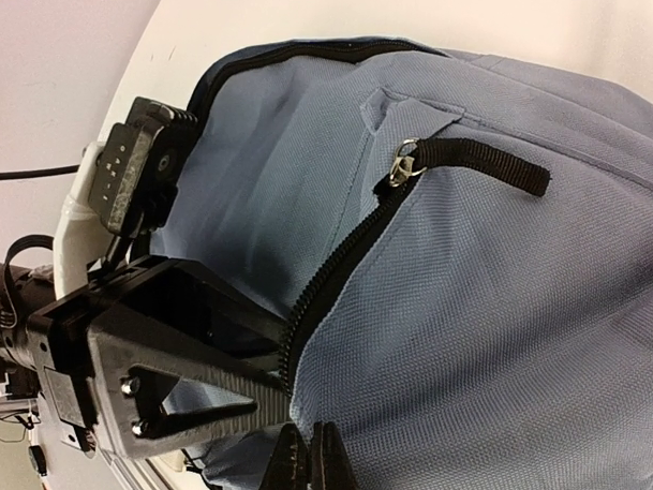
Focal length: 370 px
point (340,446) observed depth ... 0.078 m.
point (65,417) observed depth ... 0.114 m.
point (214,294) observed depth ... 0.172 m.
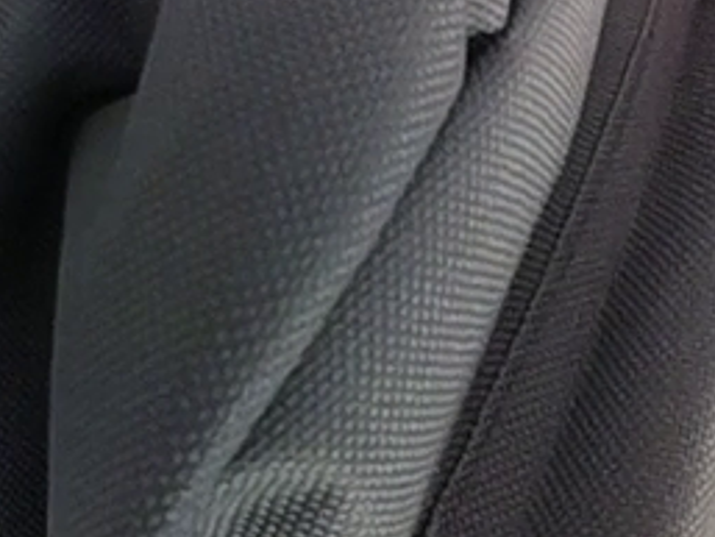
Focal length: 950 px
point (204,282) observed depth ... 0.083 m.
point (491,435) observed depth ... 0.111 m.
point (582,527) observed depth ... 0.110 m.
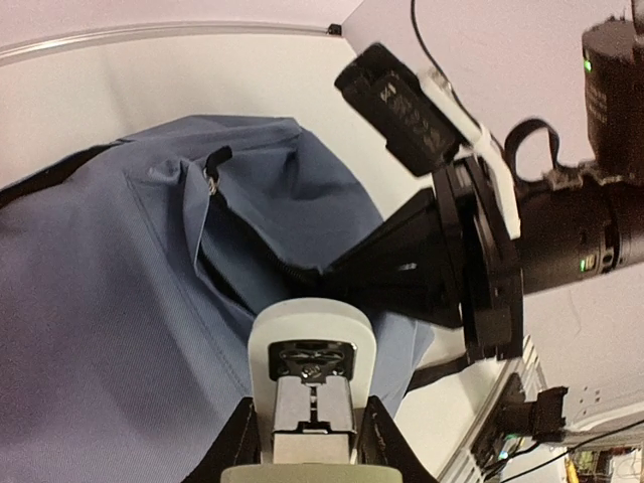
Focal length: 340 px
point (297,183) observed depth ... 0.277 m.
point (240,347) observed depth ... 0.186 m.
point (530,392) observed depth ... 0.547 m.
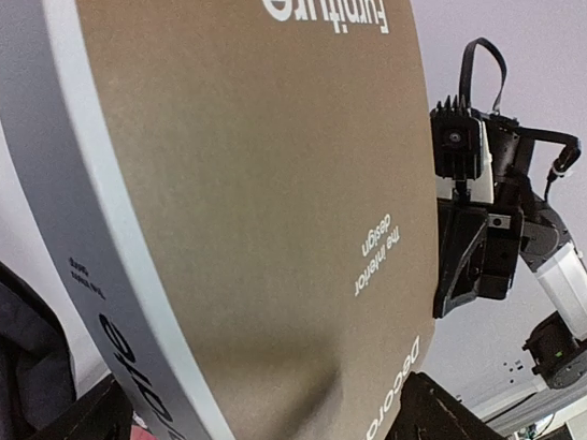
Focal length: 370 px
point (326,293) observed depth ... 0.089 m.
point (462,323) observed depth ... 0.644 m.
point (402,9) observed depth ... 0.133 m.
